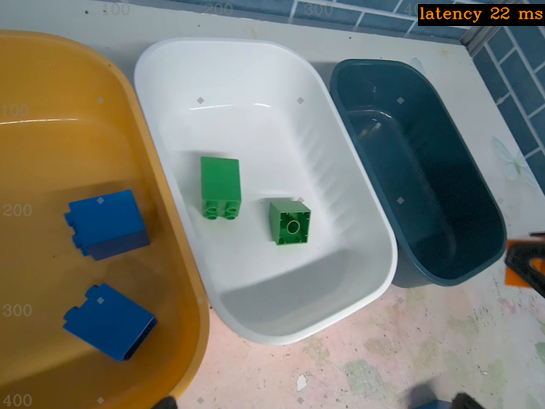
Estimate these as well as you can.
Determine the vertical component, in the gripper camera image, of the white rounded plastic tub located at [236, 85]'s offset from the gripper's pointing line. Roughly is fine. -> Estimate: 4 inches up.
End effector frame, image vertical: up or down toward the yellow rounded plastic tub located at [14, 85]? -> Up in the wrist-cam view.
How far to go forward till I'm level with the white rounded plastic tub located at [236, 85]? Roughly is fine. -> Roughly 10 inches ahead of the tips.
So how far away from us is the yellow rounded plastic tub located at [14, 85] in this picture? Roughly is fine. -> The depth is 8 inches.
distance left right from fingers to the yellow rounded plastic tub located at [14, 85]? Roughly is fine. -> Close to 8 inches left.
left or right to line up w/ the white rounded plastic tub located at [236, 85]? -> Left, no doubt.
